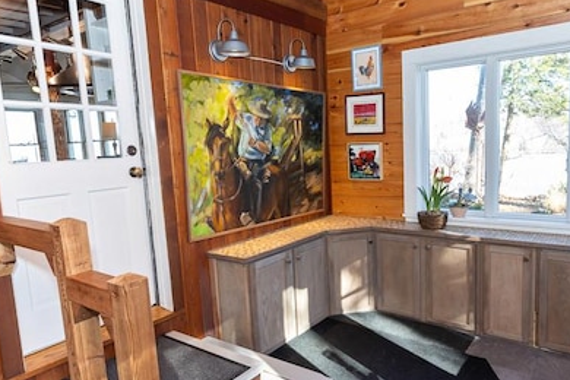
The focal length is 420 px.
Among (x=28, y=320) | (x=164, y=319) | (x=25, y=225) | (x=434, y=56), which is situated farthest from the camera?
(x=434, y=56)

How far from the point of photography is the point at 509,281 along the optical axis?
2.70 metres

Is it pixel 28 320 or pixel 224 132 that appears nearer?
pixel 28 320

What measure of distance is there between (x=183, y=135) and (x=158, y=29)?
24.3 inches

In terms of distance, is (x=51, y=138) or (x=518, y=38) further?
(x=518, y=38)

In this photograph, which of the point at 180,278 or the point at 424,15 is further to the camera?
the point at 424,15

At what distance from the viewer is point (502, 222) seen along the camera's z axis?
3.06 metres

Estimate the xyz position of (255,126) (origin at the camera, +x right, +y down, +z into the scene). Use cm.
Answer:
(-20, -47, 323)

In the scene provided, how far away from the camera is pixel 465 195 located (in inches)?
130

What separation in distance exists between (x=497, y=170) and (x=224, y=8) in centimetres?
231

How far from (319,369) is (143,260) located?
126 centimetres

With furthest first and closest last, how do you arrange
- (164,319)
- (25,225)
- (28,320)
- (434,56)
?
1. (434,56)
2. (164,319)
3. (28,320)
4. (25,225)

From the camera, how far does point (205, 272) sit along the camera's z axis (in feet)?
9.53

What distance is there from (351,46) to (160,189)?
2.11 meters

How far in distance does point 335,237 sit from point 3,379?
7.04 ft

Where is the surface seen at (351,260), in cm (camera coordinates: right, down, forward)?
(55, 58, 339)

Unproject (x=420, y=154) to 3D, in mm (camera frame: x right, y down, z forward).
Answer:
(1153, -301, 3474)

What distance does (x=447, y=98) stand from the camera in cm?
332

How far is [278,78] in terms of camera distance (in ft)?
11.3

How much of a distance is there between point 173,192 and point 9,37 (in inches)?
42.3

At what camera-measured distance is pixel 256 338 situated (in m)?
2.76

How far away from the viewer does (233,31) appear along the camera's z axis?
112 inches

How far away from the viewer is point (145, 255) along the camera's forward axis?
2667 millimetres
